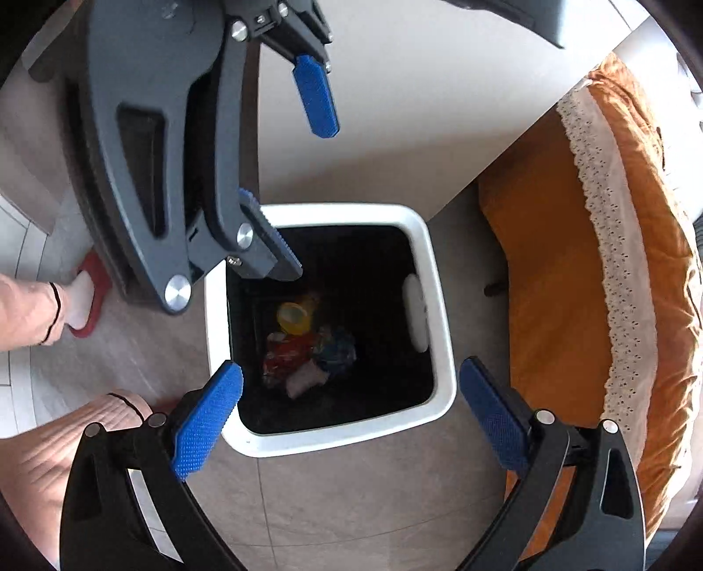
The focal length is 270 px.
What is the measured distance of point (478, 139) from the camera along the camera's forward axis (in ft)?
0.961

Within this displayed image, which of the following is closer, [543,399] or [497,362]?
[543,399]

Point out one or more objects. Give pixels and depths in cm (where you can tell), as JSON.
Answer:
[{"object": "bin", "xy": [343, 213], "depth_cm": 25.6}, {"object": "yellow cup", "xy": [293, 316]}]

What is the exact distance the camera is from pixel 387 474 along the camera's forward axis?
0.479m

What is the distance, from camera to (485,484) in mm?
521

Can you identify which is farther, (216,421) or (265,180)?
(265,180)

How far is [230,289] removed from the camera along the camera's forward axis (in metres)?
0.229

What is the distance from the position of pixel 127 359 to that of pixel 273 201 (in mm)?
439

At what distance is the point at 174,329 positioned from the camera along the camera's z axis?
44.4 cm

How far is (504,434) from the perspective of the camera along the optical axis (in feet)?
0.218

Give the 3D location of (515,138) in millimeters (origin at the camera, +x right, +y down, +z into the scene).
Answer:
(225, -205, 277)

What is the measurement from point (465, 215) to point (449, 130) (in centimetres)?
45.3

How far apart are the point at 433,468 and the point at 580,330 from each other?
17.30 inches

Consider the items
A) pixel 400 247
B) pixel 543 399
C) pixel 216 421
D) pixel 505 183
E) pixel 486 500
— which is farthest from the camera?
pixel 486 500

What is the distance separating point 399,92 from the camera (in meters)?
0.232

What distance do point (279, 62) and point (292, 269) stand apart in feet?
0.730

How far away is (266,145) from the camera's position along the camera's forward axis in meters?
0.310

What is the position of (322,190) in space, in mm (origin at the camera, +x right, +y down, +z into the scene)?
(-48, -166, 435)
